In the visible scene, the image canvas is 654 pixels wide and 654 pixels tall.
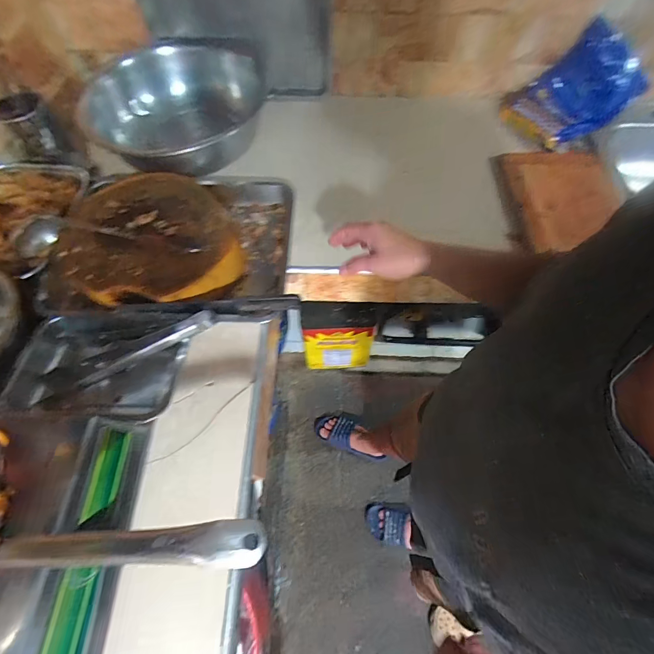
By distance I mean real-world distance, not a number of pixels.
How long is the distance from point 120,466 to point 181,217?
0.432 metres

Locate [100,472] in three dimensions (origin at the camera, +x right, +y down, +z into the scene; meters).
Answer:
(-0.305, 0.195, 0.502)

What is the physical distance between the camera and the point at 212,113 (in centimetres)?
88.4

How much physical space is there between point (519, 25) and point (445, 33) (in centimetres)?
14.8

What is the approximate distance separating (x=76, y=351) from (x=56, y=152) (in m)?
0.480

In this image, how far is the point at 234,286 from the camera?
69.4cm

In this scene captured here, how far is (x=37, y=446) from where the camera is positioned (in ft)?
1.816

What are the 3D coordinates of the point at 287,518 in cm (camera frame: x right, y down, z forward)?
(-13.3, 65.0, 125.5)

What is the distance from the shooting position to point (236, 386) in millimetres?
619

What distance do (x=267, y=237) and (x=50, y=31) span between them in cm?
68.3

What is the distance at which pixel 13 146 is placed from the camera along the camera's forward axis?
0.736 m

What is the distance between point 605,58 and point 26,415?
51.25 inches

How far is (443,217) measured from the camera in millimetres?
1159

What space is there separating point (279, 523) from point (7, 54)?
1440mm

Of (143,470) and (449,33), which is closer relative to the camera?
(143,470)

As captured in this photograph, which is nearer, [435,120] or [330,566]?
[435,120]

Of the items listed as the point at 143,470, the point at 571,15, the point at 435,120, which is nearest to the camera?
the point at 143,470

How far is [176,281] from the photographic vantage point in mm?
619

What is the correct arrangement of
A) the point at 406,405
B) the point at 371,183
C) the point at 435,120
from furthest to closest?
the point at 406,405 → the point at 371,183 → the point at 435,120

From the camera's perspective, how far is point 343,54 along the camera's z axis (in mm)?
803

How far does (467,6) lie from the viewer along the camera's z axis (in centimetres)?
72.0

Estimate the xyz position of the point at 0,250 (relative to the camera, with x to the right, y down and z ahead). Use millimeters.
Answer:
(-568, -134, 643)

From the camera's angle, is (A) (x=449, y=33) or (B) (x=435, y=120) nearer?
(A) (x=449, y=33)
